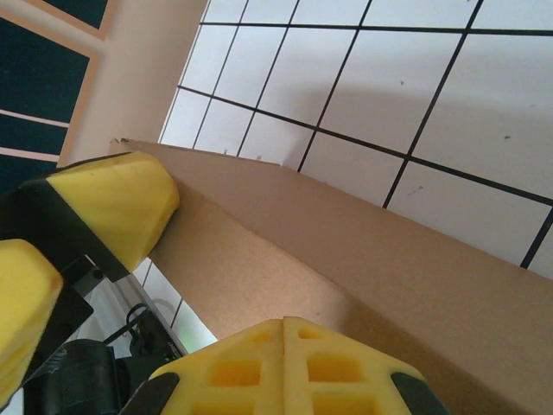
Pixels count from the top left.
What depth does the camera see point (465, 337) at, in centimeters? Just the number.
9.3

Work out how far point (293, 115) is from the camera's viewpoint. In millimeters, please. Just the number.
356

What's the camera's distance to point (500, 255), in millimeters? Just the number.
214

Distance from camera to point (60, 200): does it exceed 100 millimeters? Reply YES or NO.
YES

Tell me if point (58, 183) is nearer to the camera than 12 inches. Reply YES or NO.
YES

